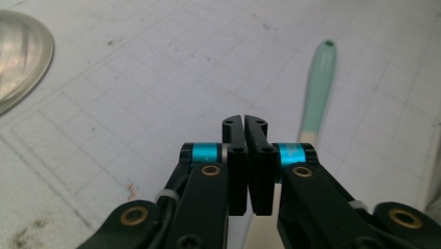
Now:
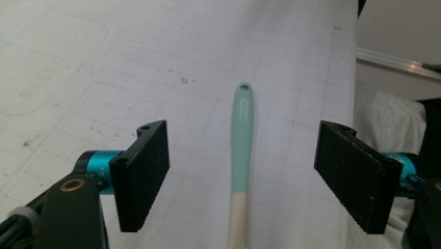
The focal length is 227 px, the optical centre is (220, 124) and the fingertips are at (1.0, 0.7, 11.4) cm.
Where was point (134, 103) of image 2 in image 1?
[214, 34]
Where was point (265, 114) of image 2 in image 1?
[346, 74]
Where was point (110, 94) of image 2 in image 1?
[192, 22]
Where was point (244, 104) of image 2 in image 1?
[328, 57]
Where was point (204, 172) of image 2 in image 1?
[273, 107]
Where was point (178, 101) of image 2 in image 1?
[257, 41]
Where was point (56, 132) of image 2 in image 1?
[138, 40]
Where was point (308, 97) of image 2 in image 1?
[396, 70]
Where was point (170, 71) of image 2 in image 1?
[253, 15]
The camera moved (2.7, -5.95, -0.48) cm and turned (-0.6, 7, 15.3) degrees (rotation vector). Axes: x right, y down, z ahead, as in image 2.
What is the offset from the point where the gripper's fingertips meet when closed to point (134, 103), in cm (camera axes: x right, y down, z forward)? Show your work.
Match in image 1: (214, 34)
Lens distortion: small
Without the rotation = (214, 34) rotated by (0.6, -7, -15.3) degrees = (162, 38)
Shift in y = 38 - 103 = -65 px
Pixels from centre = 38 - 124 = -86 px
Depth = (focal length × move down - pixels from centre × move ahead) / shift = (227 × (-5.95) - (-86) × (-0.48)) / (-65) = (-1350.65 - 41.28) / (-65) = -1391.93 / (-65) = 21.4 cm
Right of the camera = (x - centre x) × depth / focal length = (134 - 220) × 21.4 / 227 = -8.1 cm
Down from the camera = (y - centre y) × depth / focal length = (103 - 124) × 21.4 / 227 = -2.0 cm
From the fingertips = (right, down, depth) - fingertips = (-8.1, -2.0, 21.4) - (1.0, 0.7, 11.4) = (-9.1, -2.7, 10.0) cm
Between the fingers? no
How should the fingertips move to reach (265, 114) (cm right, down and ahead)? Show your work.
Match in image 1: (346, 74)
Lens distortion: small
Without the rotation = (346, 74) rotated by (0.6, -7, -15.3) degrees = (296, 48)
Shift in y = 48 - 114 = -66 px
Pixels from centre = 48 - 124 = -76 px
Depth = (focal length × move down - pixels from centre × move ahead) / shift = (227 × (-5.95) - (-76) × (-0.48)) / (-66) = (-1350.65 - 36.48) / (-66) = -1387.13 / (-66) = 21.0 cm
Right of the camera = (x - centre x) × depth / focal length = (265 - 220) × 21.0 / 227 = 4.2 cm
Down from the camera = (y - centre y) × depth / focal length = (114 - 124) × 21.0 / 227 = -0.9 cm
From the fingertips = (right, down, depth) - fingertips = (4.2, -0.9, 21.0) - (1.0, 0.7, 11.4) = (3.2, -1.6, 9.6) cm
Between the fingers? no
